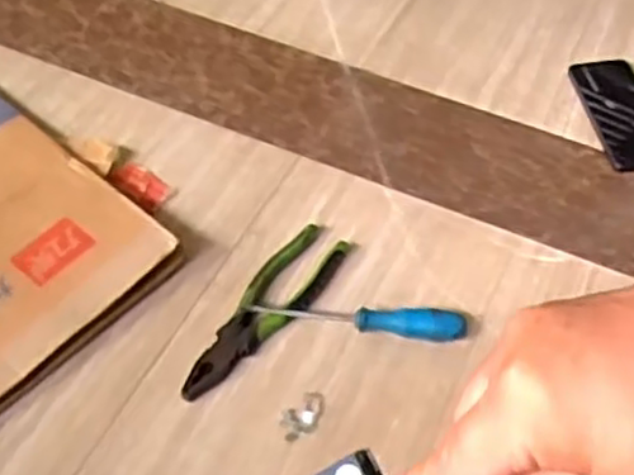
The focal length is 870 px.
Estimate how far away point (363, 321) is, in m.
0.788
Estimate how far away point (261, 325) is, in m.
0.785
